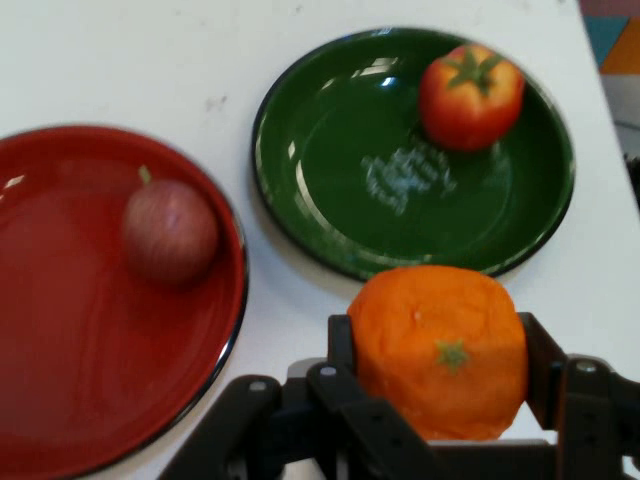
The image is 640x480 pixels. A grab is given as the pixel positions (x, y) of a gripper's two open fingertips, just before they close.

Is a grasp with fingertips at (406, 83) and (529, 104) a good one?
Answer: Yes

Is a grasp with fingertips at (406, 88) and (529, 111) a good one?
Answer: Yes

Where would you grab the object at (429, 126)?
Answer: [[406, 88], [528, 121]]

